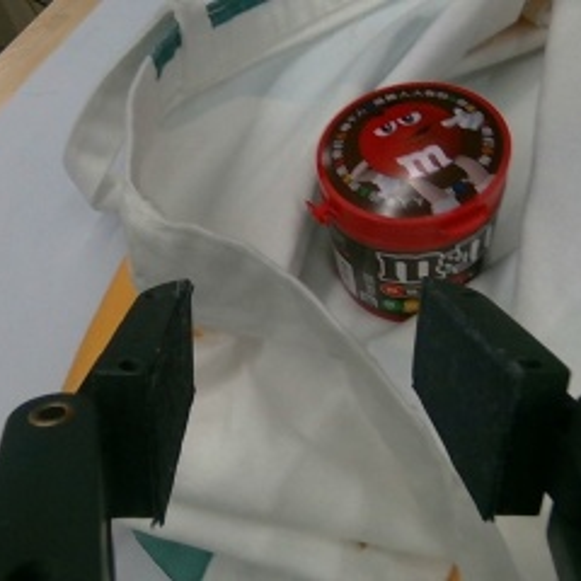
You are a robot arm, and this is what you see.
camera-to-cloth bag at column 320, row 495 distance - 15 centimetres
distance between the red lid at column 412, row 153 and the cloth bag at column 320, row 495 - 11 centimetres
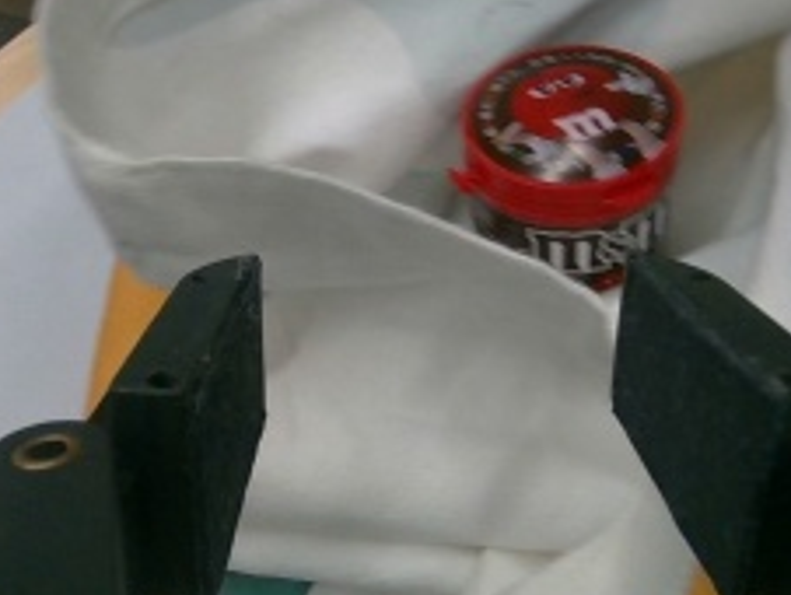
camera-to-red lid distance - 22 centimetres
